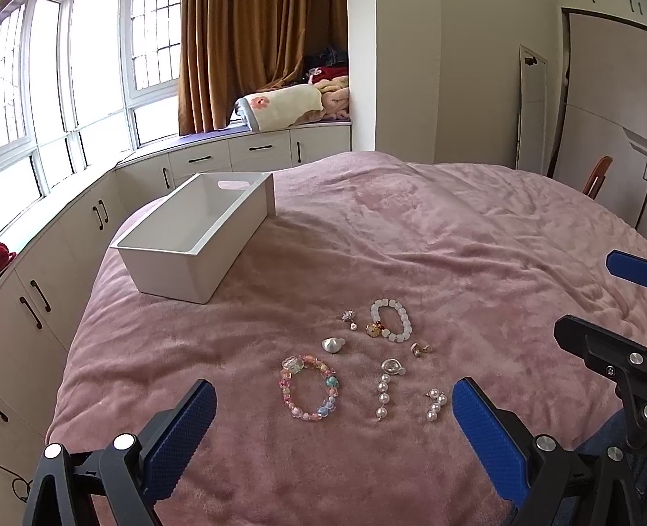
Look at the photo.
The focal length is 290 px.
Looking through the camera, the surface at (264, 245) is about 52.6 cm away.
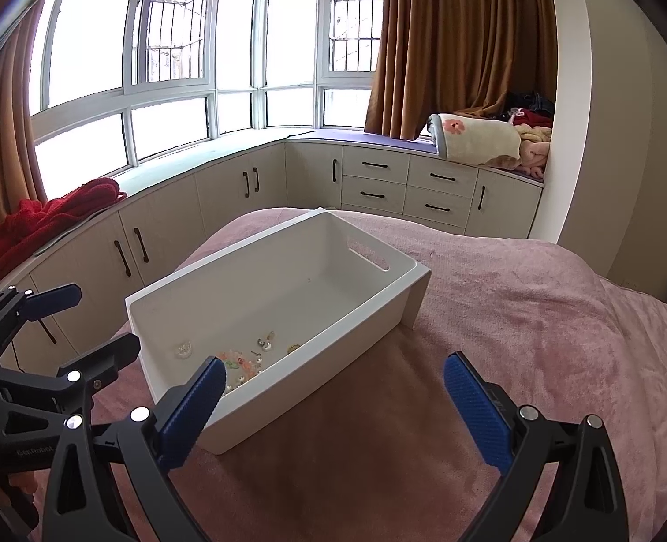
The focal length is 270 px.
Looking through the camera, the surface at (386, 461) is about 20.3 cm away.
